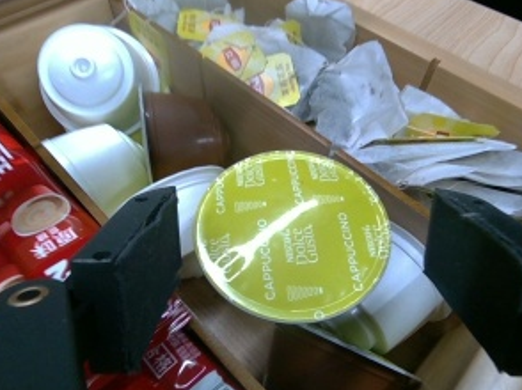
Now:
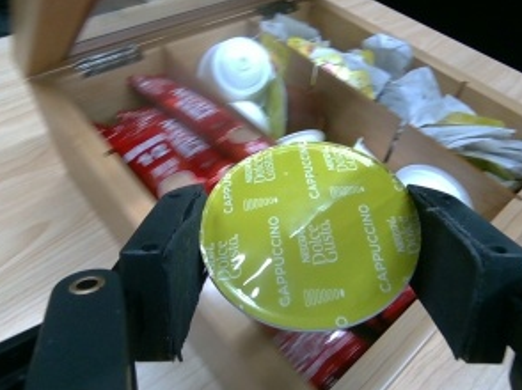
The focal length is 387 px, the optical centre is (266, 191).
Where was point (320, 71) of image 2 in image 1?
[210, 66]
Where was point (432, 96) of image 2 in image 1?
[384, 90]
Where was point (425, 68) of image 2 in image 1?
[373, 42]
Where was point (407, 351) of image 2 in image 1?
out of view
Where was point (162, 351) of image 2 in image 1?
on the gripper
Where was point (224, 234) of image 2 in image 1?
moved
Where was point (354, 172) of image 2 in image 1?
moved
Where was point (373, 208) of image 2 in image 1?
moved
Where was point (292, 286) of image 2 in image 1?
moved
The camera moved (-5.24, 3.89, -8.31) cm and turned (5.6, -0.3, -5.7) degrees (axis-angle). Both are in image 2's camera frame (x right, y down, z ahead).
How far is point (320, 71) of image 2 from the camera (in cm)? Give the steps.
Match in image 1: (210, 66)
Lens distortion: small
Without the rotation = (210, 66) rotated by (-5.6, 0.3, 5.7) degrees = (224, 102)
Disparity in x = 224 - 320 = -96 px
Pixels from centre = 224 - 266 = -42 px
Depth = (focal length * move right - pixels from centre * move ahead) / disparity = (387 * (-5.24) - (-42) * (-8.31)) / (-96) = (-2027.88 - 349.02) / (-96) = -2376.9 / (-96) = 24.8 cm
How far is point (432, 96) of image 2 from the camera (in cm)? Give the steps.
Match in image 1: (384, 90)
Lens distortion: small
Without the rotation = (384, 90) rotated by (-5.6, 0.3, 5.7) degrees = (391, 141)
Disparity in y = 141 - 96 = 45 px
Pixels from centre = 141 - 191 = -50 px
Depth = (focal length * move down - pixels from centre * move ahead) / disparity = (387 * 3.89 - (-50) * (-8.31)) / 45 = (1505.43 - 415.5) / 45 = 1089.93 / 45 = 24.2 cm
